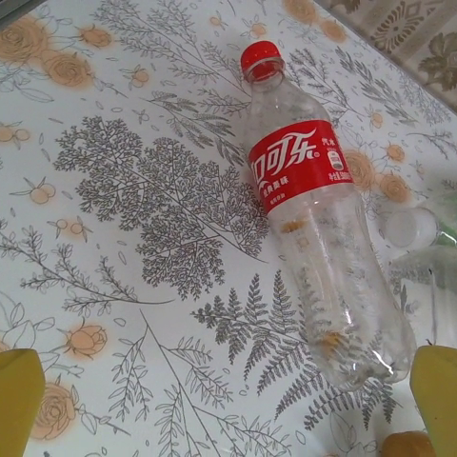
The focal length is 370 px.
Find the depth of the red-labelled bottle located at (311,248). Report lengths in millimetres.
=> about 226 mm
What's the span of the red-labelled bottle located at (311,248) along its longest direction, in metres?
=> about 0.237 m
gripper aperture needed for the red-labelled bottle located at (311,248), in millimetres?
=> about 60 mm
